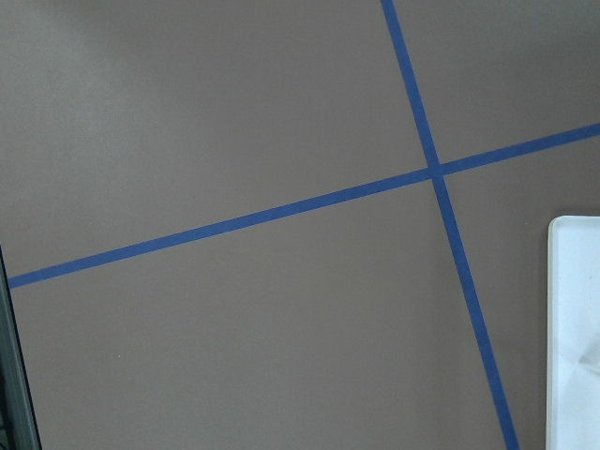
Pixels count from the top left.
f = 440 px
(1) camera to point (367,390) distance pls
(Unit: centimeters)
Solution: 36.6 cm
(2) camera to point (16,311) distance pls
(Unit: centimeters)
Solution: 40.0 cm
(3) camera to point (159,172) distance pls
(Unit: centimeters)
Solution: 39.5 cm
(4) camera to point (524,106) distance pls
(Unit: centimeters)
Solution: 36.8 cm
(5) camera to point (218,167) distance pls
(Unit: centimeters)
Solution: 39.0 cm
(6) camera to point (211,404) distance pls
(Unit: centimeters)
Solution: 37.8 cm
